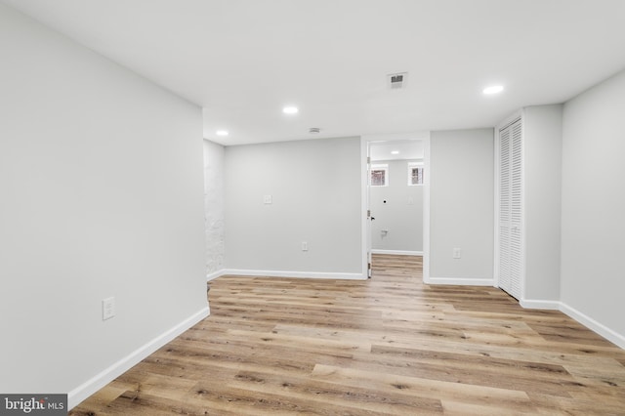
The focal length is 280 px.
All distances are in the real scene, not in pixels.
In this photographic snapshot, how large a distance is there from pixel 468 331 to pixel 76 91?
354 cm

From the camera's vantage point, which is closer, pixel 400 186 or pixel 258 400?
pixel 258 400

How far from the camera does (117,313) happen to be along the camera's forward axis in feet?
6.39

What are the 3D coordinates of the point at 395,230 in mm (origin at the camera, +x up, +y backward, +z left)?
(-549, -6648, -1974)

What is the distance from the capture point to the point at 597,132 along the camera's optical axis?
2465mm

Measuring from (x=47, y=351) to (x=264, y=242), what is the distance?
10.5 feet

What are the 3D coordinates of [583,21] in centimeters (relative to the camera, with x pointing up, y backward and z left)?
(105, -157, -153)

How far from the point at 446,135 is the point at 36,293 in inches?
176

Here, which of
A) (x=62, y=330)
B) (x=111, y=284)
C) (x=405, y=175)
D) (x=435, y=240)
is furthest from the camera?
(x=405, y=175)

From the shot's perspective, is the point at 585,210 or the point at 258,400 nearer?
the point at 258,400

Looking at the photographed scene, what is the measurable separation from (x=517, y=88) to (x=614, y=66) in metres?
0.60

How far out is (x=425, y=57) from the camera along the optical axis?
193cm

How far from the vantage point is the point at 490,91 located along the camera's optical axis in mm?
2557

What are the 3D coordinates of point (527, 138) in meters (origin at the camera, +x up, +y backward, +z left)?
(0.77, -3.05, -2.36)

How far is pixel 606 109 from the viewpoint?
7.72 feet

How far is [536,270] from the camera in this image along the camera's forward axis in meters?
3.08

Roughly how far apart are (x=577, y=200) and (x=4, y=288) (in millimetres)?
4344

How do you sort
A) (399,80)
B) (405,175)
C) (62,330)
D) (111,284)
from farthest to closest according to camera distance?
(405,175), (399,80), (111,284), (62,330)

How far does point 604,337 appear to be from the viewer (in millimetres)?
2367

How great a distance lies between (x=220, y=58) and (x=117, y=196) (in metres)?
1.21

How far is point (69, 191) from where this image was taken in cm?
165

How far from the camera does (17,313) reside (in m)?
1.40

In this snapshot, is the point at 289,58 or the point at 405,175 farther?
the point at 405,175
